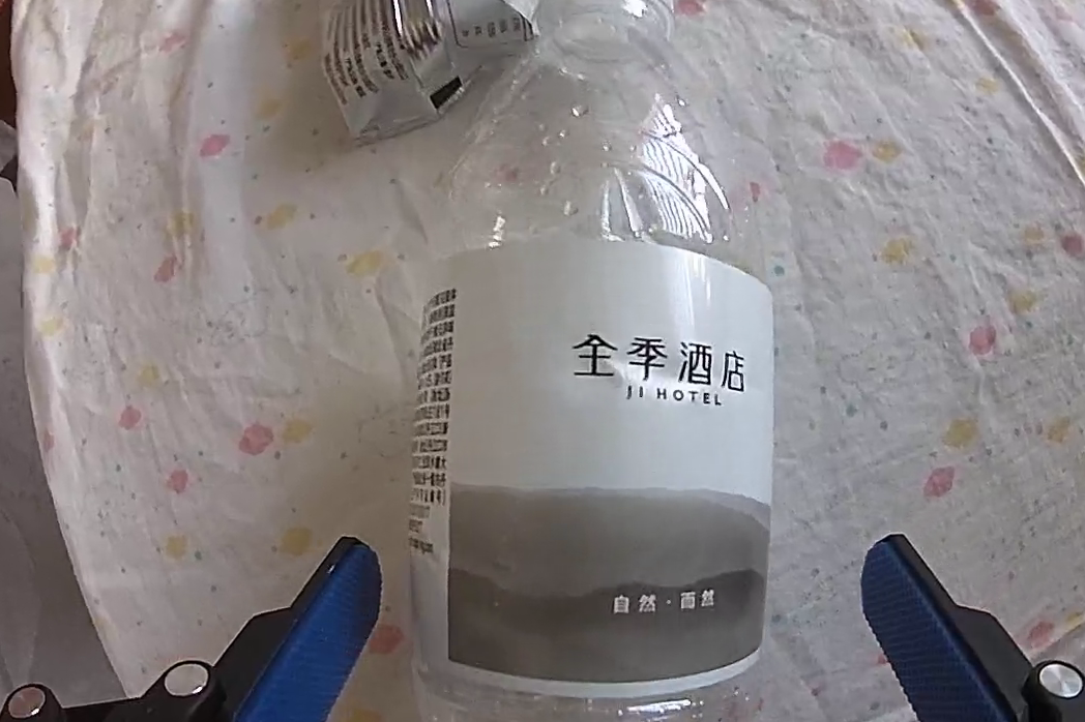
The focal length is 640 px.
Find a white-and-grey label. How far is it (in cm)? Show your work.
Location: (591, 461)
Opposite edges: (584, 695), (599, 242)
Span in the image = sqrt((599 - 584)^2 + (695 - 242)^2) = 453 px
True span: about 6.6 cm
Distance from the camera = focal length * true span / span in the image = 640 * 6.6 / 453 = 9.3 cm
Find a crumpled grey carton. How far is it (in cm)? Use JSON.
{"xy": [404, 17], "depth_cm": 12.8}
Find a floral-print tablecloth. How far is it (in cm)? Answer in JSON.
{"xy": [978, 192], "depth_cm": 15.1}
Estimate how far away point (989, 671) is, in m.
0.069
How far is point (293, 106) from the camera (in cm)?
15.3
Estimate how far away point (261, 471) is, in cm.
14.3
